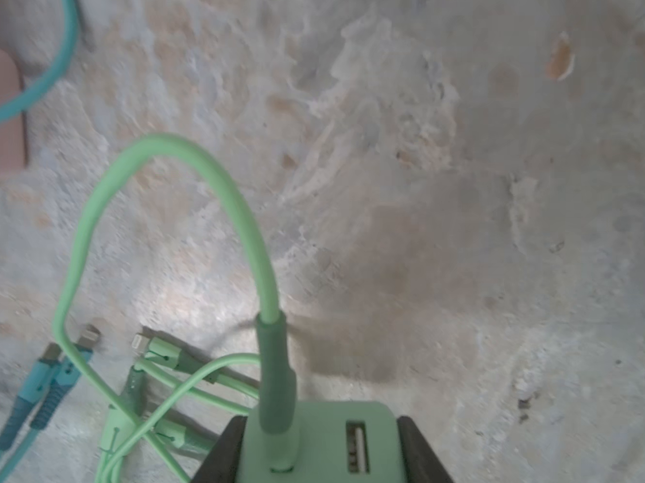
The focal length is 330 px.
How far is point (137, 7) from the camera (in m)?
0.11
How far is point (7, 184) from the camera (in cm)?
13.3
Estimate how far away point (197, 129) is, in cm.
11.8
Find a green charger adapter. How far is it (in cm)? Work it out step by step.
Position in the image: (344, 478)
Edge pixels: (239, 459), (403, 459)
Apparent span = 403 - 239 = 164 px
True span ≈ 3.8 cm
Distance = focal length * true span / apparent span = 330 * 3.8 / 164 = 7.6 cm
